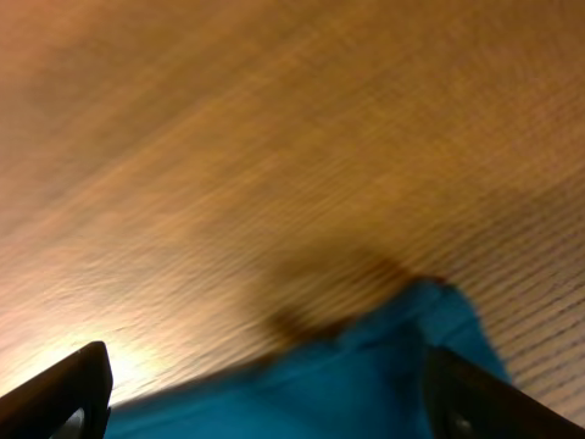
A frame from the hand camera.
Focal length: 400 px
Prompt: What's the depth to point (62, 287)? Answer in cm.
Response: 14.2 centimeters

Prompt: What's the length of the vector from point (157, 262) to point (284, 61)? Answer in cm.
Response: 8.0 centimeters

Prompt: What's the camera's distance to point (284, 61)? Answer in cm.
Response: 13.0 centimeters

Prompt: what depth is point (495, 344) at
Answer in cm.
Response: 10.9 centimeters

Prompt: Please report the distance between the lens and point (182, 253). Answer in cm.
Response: 13.2 centimeters

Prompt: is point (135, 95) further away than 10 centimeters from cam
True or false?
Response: True

